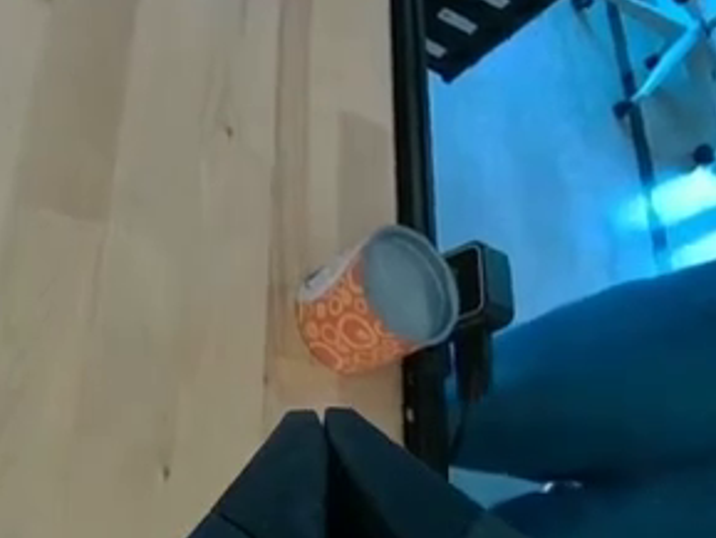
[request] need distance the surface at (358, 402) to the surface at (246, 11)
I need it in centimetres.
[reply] Looks like 25.3 cm.
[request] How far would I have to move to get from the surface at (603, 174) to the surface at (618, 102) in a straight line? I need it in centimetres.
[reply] It's about 36.3 cm.
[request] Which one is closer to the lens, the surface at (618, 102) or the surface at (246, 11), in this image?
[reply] Pretty sure it's the surface at (246, 11).
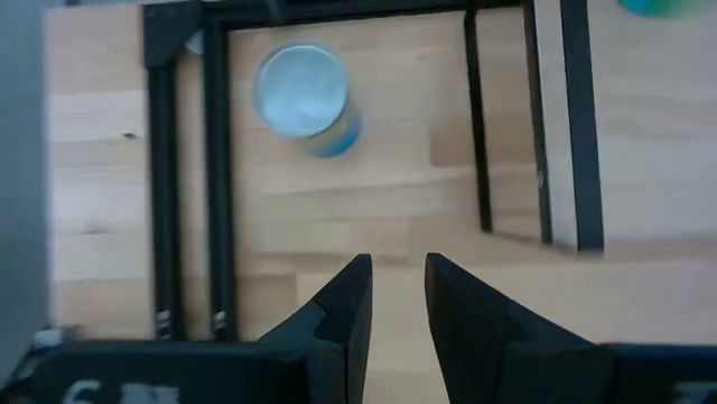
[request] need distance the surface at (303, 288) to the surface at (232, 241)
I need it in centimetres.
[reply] Looks like 8.1 cm.
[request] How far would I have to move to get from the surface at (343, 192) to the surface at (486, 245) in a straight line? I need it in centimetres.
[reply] It's about 14.1 cm.
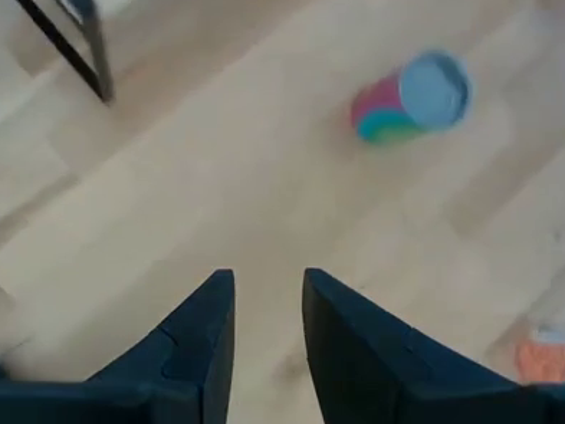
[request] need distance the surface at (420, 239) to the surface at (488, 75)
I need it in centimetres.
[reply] Looks like 18.5 cm.
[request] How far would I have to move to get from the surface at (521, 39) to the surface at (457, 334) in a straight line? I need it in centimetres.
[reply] It's about 31.2 cm.
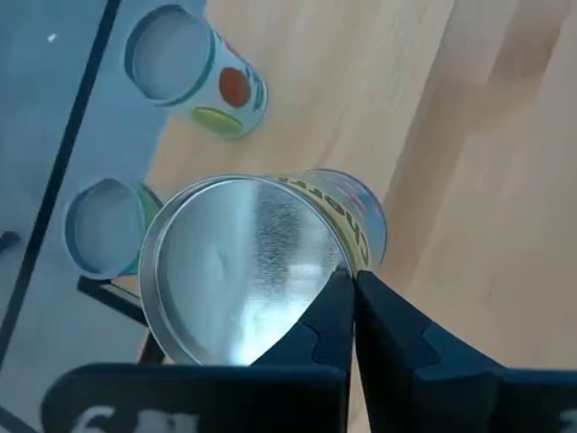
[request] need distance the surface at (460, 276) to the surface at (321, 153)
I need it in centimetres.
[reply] Looks like 20.7 cm.
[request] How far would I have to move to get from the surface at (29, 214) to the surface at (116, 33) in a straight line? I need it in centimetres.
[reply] It's about 87.2 cm.
